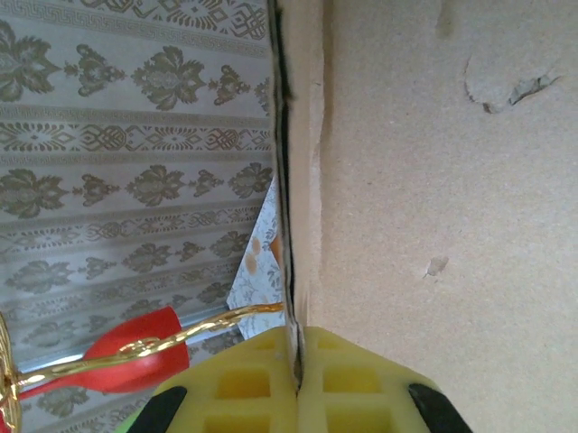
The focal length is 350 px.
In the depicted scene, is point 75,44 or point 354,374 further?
point 75,44

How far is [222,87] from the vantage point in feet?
1.291

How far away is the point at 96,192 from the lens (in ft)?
1.340

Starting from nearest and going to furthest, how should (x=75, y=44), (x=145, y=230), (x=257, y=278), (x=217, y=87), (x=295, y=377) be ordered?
(x=295, y=377)
(x=75, y=44)
(x=217, y=87)
(x=145, y=230)
(x=257, y=278)

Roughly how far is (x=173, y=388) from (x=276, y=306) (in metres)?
0.320

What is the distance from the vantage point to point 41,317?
0.506m

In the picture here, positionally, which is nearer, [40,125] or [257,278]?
[40,125]

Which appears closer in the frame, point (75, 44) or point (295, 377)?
point (295, 377)

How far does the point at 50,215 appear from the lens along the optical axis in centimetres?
40.0

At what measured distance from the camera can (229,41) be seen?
36.1 cm

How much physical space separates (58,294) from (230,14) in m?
0.435

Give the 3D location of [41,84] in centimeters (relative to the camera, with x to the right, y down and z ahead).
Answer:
(-22.1, -11.7, 30.6)

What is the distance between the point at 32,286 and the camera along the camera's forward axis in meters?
0.457

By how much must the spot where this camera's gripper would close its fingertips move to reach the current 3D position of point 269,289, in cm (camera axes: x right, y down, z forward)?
(-3.8, 8.0, 46.7)

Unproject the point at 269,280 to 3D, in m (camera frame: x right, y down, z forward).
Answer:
(-0.036, 0.101, 0.557)

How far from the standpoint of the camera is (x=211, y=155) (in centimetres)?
45.4

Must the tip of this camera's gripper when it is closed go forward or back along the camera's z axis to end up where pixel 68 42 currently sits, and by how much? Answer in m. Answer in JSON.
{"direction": "forward", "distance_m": 0.201}

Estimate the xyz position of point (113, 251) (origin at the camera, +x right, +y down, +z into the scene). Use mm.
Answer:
(-249, 48, 487)

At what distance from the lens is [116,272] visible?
0.521 meters

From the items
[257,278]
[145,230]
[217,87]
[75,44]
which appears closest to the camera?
[75,44]

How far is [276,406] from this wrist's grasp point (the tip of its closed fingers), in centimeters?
3.6

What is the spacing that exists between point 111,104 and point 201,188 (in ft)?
0.550

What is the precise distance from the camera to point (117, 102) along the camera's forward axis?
0.349 meters

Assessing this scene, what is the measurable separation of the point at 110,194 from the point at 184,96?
0.493 ft

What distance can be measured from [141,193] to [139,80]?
0.148 m

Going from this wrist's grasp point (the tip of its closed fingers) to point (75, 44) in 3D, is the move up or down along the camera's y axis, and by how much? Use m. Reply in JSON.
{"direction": "up", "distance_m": 0.182}

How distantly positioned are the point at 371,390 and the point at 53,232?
0.460 metres
